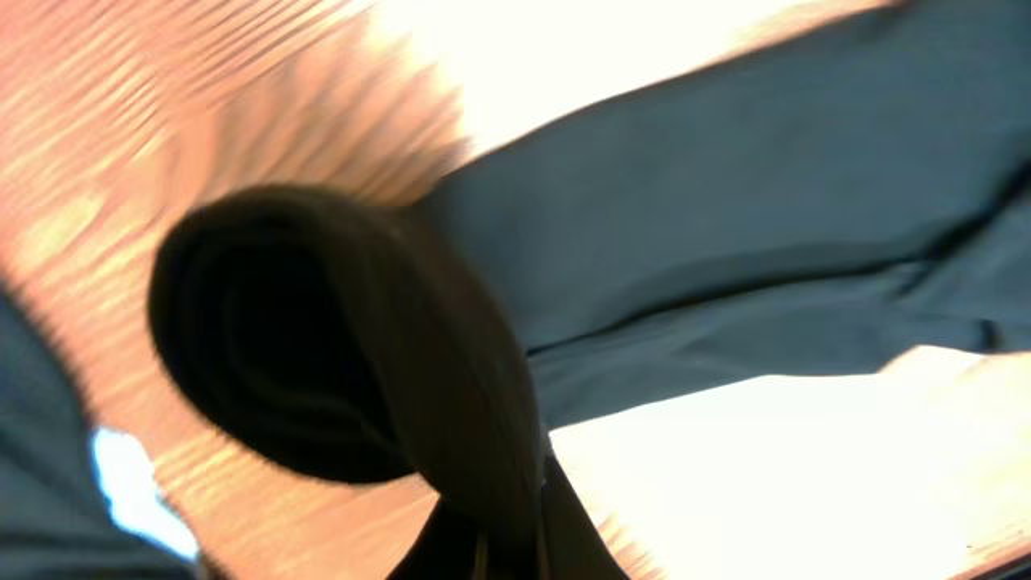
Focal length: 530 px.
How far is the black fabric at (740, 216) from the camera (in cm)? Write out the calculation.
Actual size: about 15.5 cm
Opposite edges: (716, 66), (766, 373)
Apparent size = sqrt((766 - 716)^2 + (373 - 66)^2) = 311 px
Depth = focal length * actual size / apparent size = 530 * 15.5 / 311 = 26.4 cm
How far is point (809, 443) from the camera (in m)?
0.311
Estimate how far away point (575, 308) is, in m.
0.264
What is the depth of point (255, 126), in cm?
22.1
